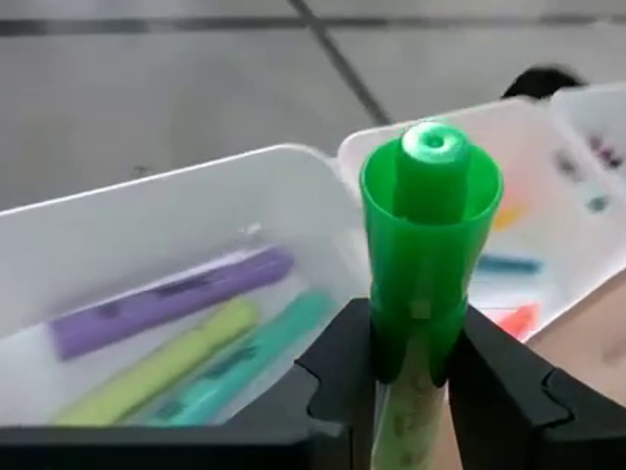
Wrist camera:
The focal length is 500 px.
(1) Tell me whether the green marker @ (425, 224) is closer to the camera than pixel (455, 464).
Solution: Yes.
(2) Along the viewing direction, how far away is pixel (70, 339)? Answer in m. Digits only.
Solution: 0.23
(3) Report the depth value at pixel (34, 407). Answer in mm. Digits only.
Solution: 218
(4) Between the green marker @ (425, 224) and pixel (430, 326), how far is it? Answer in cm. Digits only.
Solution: 2
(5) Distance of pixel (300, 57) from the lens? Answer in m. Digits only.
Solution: 1.84
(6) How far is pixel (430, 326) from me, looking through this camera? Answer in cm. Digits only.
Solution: 8
